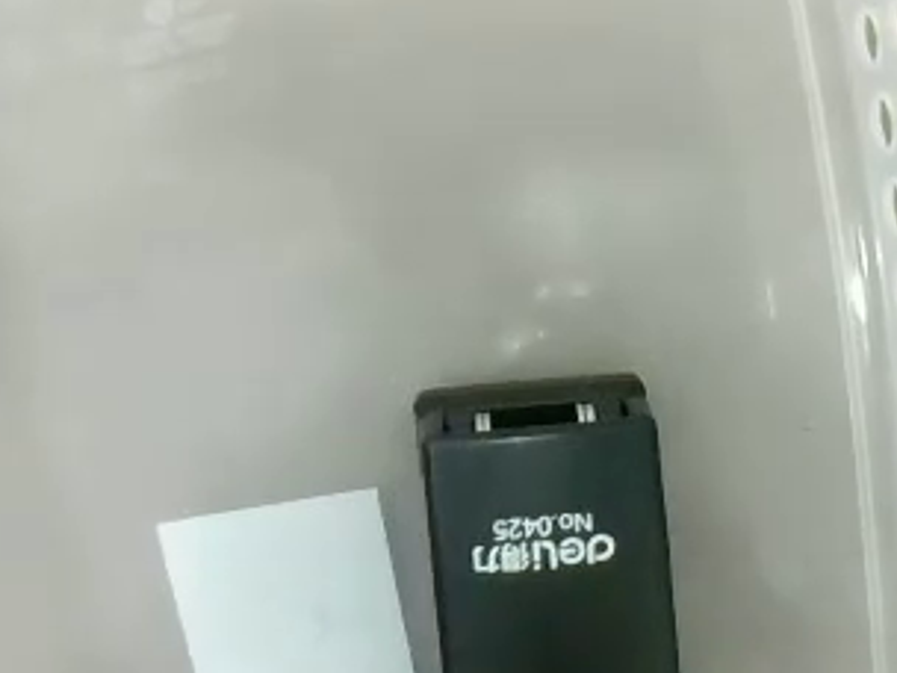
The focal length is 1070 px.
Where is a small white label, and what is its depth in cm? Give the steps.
Location: (526, 541)
Opposite edges: (474, 549), (612, 536)
Size in the image = sqrt((612 - 474)**2 + (549 - 536)**2) = 139 px
True size ~ 1.6 cm
Depth = focal length * true size / size in the image = 1070 * 1.6 / 139 = 12.3 cm
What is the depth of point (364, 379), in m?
0.156
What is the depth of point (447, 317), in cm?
15.4
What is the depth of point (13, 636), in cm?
16.7
